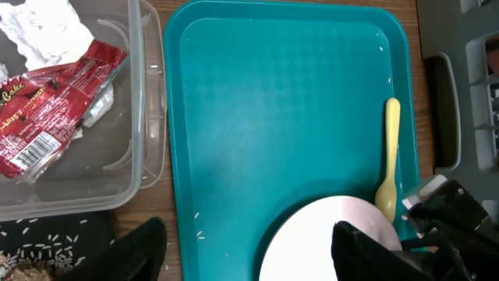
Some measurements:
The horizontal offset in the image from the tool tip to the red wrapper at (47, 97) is 16 cm left.
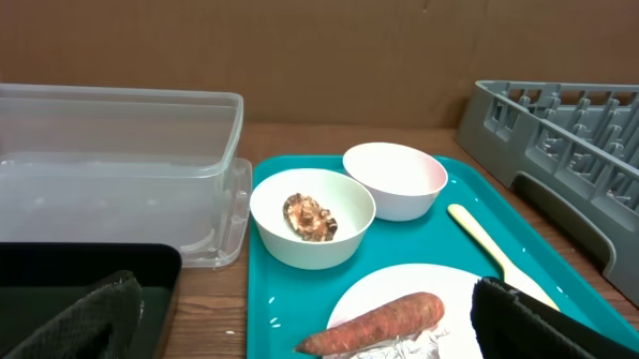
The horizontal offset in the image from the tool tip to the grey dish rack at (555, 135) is 29 cm right.
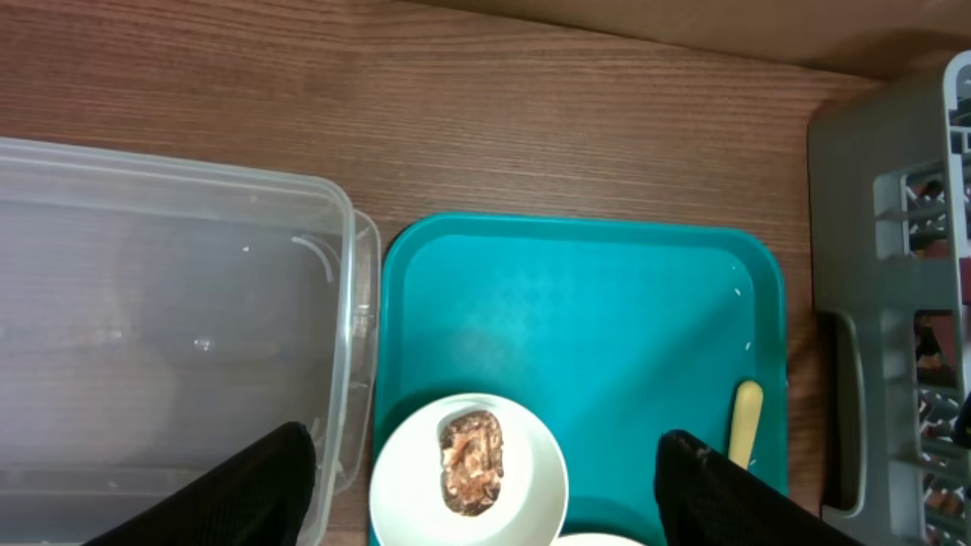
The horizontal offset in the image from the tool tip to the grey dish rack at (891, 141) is 28 cm right.
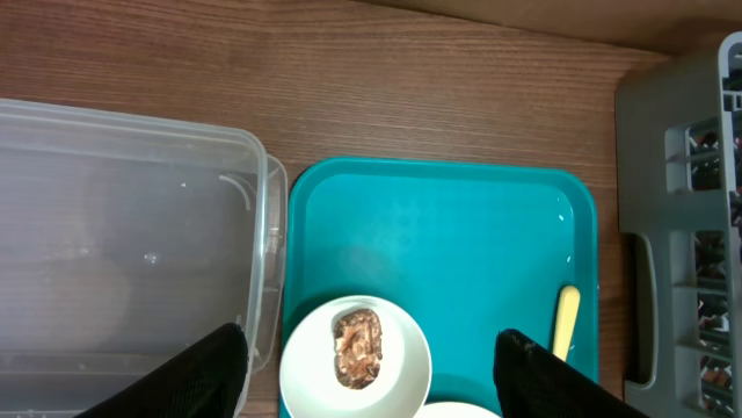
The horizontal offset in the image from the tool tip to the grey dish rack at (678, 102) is 28 cm right.
